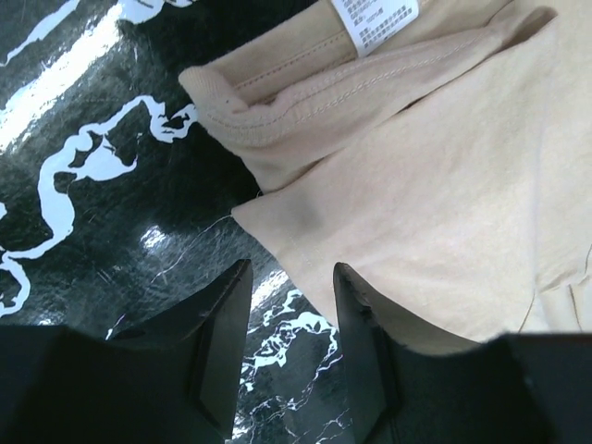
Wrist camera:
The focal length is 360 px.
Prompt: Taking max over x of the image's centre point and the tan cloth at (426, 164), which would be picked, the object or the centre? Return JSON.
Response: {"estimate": "the object"}

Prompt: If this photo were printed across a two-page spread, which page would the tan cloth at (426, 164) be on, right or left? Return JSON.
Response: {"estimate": "right"}

